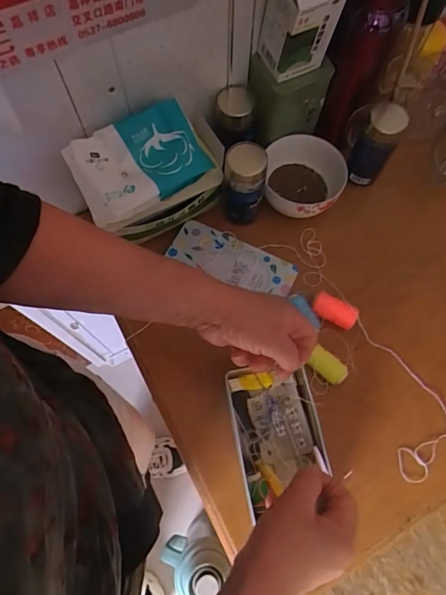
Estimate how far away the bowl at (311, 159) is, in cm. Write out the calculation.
Edge pixels: (305, 134), (305, 218)
Real size ≈ 11.4 cm
Apparent size = 218 - 134 = 84 px
Focal length ≈ 400 px
Depth = focal length · real size / apparent size = 400 · 11.4 / 84 = 54.3 cm
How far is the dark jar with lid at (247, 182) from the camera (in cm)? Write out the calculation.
Edge pixels: (248, 141), (240, 224)
Real size ≈ 10.3 cm
Apparent size = √((248 - 240)² + (224 - 141)²) = 83 px
Depth = focal length · real size / apparent size = 400 · 10.3 / 83 = 49.6 cm
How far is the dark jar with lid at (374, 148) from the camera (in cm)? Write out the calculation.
Edge pixels: (393, 101), (350, 182)
Real size ≈ 11.8 cm
Apparent size = √((393 - 350)² + (182 - 101)²) = 92 px
Depth = focal length · real size / apparent size = 400 · 11.8 / 92 = 51.3 cm
